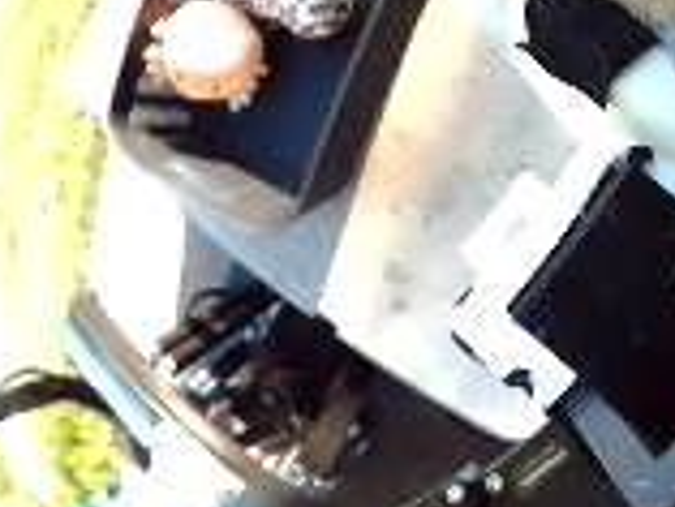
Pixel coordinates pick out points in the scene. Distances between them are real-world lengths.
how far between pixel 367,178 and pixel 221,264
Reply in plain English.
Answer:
Somewhere around 39.9 inches.
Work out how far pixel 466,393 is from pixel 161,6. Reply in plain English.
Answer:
Close to 25.0 inches.
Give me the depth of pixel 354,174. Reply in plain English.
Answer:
It's 14.9 inches away.
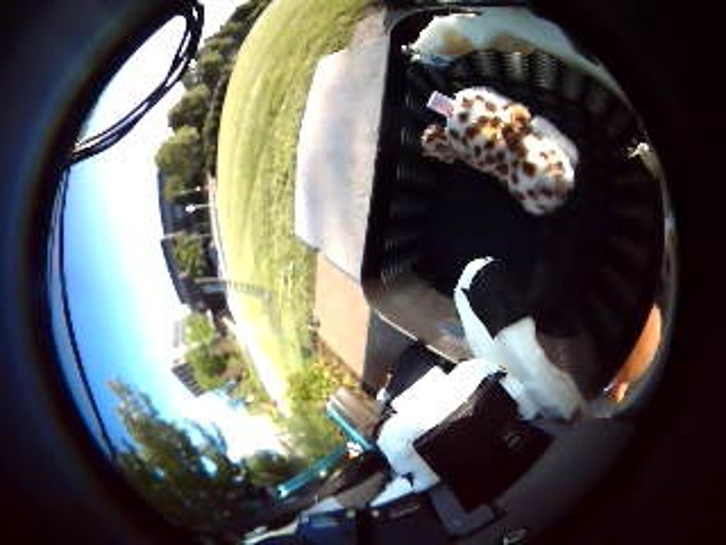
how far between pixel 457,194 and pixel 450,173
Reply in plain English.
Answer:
Somewhere around 1.3 inches.
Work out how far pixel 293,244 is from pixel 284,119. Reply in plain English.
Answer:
Close to 54.3 inches.
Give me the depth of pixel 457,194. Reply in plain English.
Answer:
It's 8.6 inches away.
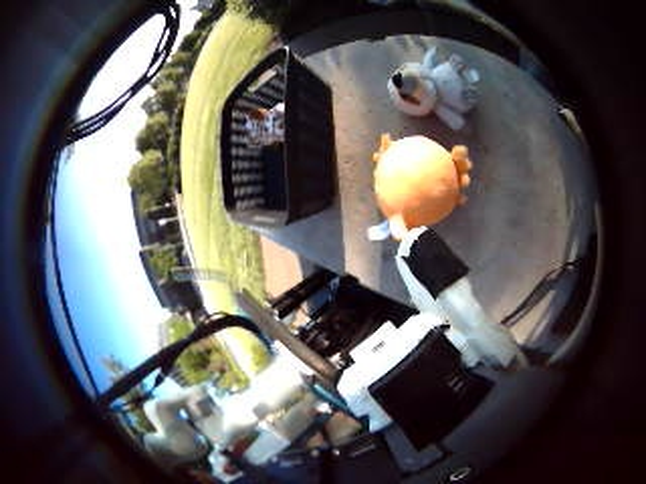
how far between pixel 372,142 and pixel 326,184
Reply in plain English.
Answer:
Somewhere around 4.8 inches.
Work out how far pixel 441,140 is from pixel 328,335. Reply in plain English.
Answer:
Close to 25.0 inches.
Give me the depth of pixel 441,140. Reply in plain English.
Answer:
It's 6.9 inches away.
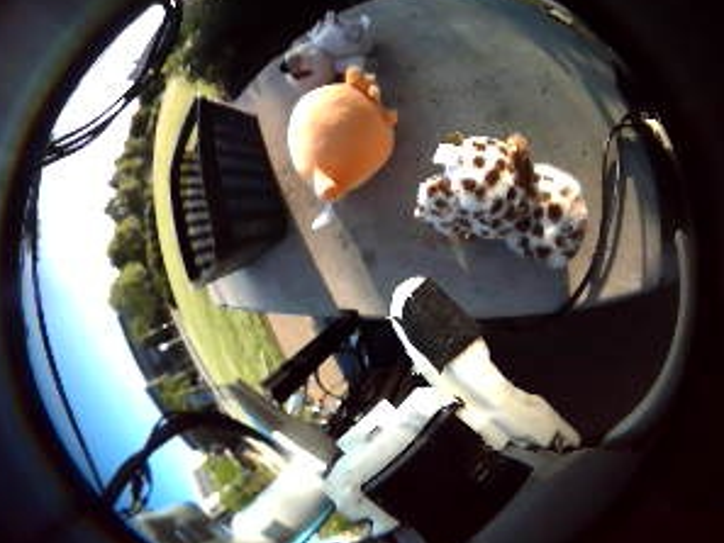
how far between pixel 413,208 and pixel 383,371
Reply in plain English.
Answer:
Somewhere around 15.2 inches.
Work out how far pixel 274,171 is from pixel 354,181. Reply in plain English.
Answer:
Close to 8.7 inches.
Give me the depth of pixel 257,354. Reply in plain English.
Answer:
It's 77.7 inches away.
